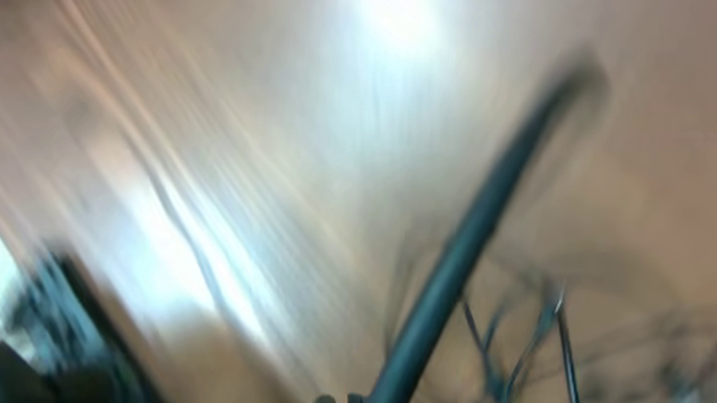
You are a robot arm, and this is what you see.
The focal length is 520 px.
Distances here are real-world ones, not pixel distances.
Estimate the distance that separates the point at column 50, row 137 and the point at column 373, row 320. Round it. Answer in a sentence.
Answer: Taking depth into account, the point at column 50, row 137 and the point at column 373, row 320 are 16 in apart.
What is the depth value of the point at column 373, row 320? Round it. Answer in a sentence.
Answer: Measured from the camera, the point at column 373, row 320 is 15 in away.
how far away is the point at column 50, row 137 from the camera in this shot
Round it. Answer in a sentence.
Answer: The distance between the lens and the point at column 50, row 137 is 21 in.
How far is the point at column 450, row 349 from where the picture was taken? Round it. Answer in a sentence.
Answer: The camera is separated from the point at column 450, row 349 by 15 in.
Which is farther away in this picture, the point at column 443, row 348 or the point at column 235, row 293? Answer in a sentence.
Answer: Comparing the point at column 443, row 348 with the point at column 235, row 293, the object at greater depth is the point at column 235, row 293.
